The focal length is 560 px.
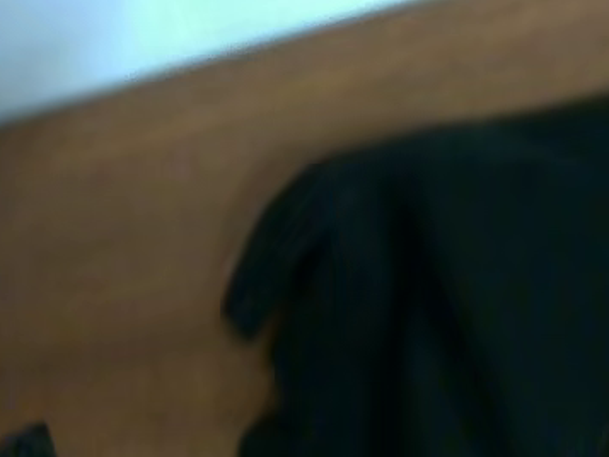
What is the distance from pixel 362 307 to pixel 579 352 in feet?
0.222

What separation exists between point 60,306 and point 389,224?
0.122 metres

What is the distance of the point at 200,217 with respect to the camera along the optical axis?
20.5 centimetres

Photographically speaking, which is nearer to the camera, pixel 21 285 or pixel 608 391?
pixel 608 391

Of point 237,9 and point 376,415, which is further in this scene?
point 237,9

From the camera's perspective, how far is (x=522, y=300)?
171 millimetres

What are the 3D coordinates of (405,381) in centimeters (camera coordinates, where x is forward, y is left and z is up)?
(16.9, -3.1, -4.8)

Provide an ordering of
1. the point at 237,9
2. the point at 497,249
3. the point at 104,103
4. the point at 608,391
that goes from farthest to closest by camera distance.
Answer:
the point at 104,103
the point at 237,9
the point at 497,249
the point at 608,391

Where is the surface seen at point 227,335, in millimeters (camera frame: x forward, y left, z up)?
(187, 26, -36)

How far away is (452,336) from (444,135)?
0.237 feet

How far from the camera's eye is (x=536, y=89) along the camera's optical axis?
0.197 meters

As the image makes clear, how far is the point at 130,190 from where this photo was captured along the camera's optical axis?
8.47 inches

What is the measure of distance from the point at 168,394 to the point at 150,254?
0.051 meters

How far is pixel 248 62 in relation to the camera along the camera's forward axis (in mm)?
226

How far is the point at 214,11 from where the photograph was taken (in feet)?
0.664

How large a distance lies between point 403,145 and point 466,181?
0.026 m

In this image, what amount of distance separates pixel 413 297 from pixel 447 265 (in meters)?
0.015

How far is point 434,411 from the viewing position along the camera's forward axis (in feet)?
0.539

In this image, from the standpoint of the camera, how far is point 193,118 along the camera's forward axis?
0.221 metres

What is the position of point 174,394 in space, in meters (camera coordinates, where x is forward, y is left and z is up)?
(0.183, 0.043, -0.055)

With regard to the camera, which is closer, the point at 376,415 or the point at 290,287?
the point at 376,415

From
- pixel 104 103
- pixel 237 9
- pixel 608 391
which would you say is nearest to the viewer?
pixel 608 391

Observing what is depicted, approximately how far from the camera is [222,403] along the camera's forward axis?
179 millimetres
